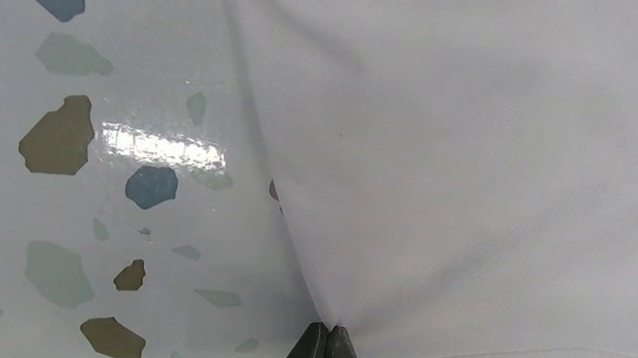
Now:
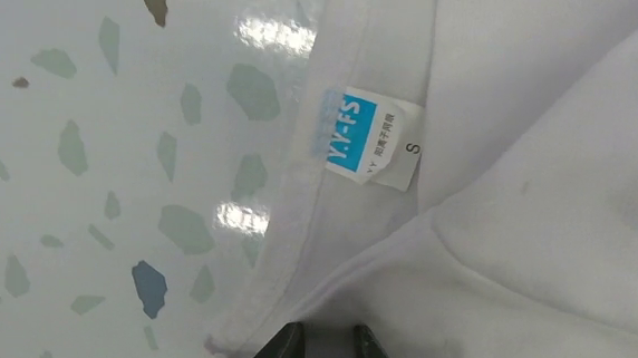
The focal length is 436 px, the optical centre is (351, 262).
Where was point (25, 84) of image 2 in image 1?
out of view
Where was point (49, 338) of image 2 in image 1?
out of view
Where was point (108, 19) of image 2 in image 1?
out of view
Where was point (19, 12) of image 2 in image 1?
out of view
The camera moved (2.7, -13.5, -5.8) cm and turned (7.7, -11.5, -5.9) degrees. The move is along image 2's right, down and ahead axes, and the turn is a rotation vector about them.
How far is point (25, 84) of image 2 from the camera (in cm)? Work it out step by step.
Same point in image 1: out of view, so can't triangulate
Depth ~ 13.5 cm
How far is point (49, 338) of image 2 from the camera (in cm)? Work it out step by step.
Same point in image 1: out of view, so can't triangulate
Depth ~ 16.7 cm
